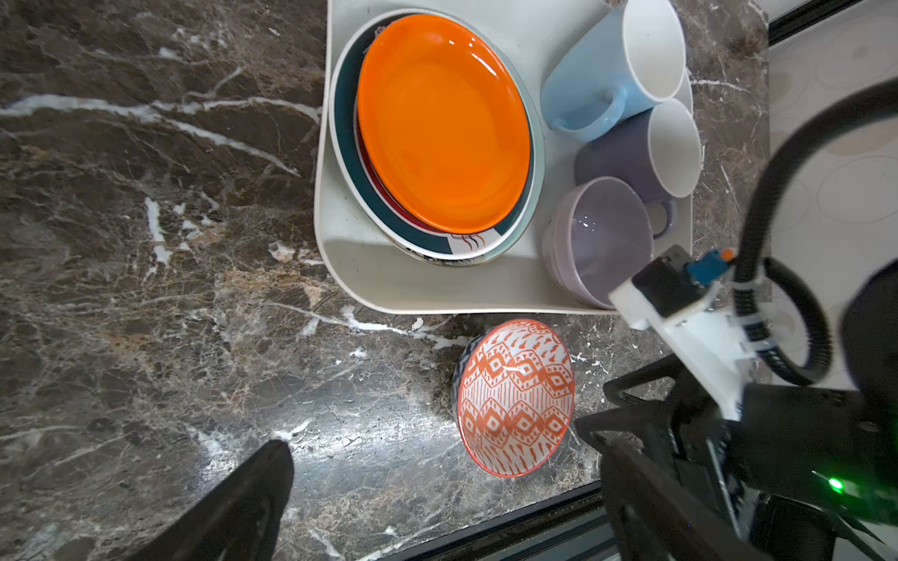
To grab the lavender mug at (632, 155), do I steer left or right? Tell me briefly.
Right, judging by the image.
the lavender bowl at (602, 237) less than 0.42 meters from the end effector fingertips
yes
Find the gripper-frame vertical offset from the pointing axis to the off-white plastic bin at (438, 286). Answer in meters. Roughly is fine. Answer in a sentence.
The TCP, moving up or down in gripper coordinates to center on the off-white plastic bin at (438, 286), needs to go 0.04 meters down.
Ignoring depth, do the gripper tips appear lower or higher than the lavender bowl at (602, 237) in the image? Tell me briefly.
The gripper tips are lower in the image.
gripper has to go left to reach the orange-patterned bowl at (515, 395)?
no
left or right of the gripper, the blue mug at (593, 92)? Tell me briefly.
Right!
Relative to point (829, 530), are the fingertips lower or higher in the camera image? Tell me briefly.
The fingertips are higher in the camera image.
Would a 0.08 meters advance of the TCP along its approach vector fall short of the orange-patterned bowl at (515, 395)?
yes
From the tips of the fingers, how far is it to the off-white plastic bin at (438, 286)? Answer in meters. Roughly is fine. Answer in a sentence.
I estimate 0.20 meters.
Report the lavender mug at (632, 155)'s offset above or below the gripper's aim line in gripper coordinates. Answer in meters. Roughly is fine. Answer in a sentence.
The up/down offset of the lavender mug at (632, 155) from the tool axis, in the tool frame, is 0.05 meters up.
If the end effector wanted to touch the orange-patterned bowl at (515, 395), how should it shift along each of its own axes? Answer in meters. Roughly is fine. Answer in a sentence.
The fingertips will meet the orange-patterned bowl at (515, 395) after a gripper-frame move of 0.07 meters to the right, 0.14 meters down and 0.16 meters forward.
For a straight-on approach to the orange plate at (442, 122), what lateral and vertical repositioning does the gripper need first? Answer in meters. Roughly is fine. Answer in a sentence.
The move is 0.00 meters to the right and 0.08 meters up.
